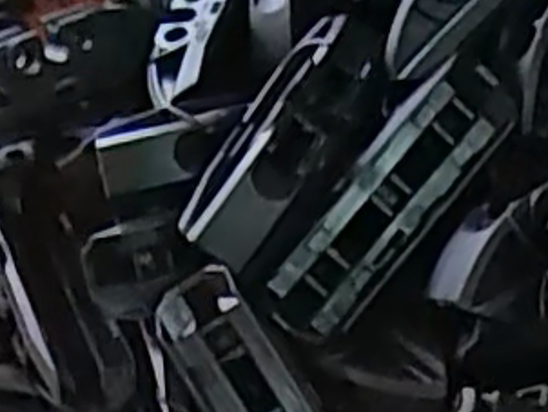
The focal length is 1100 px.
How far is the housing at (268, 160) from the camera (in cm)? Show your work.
Edges: (373, 31), (208, 254)
Real size: about 6.2 cm
Size in pixels = sqrt((373 - 208)^2 + (254 - 31)^2) = 277 px
Depth = focal length * real size / size in pixels = 1100 * 6.2 / 277 = 24.6 cm
